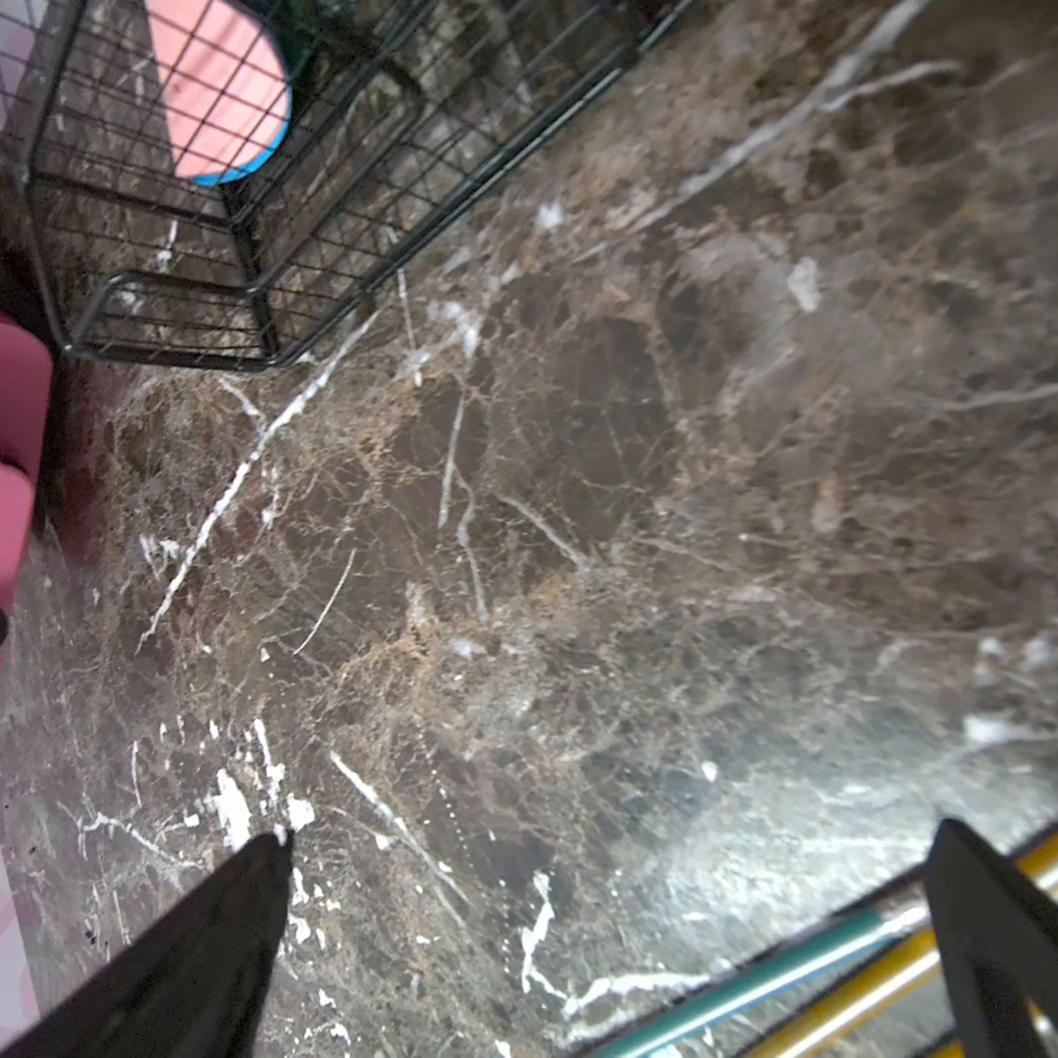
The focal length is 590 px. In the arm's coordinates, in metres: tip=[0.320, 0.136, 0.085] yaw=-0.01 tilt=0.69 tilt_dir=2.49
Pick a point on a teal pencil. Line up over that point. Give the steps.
Teal pencil: at (770, 971)
Where the gripper would land: (752, 718)
Error right in the picture ~ 0.006 m
Error up in the picture ~ -0.064 m
Picture right, in the arm's axes = (cos(yaw), sin(yaw)) = (cos(-0.01), sin(-0.01)) = (1.000, -0.010)
Picture up, in the arm's axes = (-sin(yaw), cos(yaw)) = (0.010, 1.000)
Move = error right * picture right + error up * picture up = 0.006 * (1.000, -0.010) + (-0.064) * (0.010, 1.000) = (0.005, -0.064) m
Goal = tip + move = (0.320, 0.136) + (0.005, -0.064) = (0.325, 0.072) m
Distance to move = sqrt(0.005**2 + (-0.064)**2) = 0.064 m
Lined up before moving (within 0.02 m)? 0.064 >= 0.02, so no
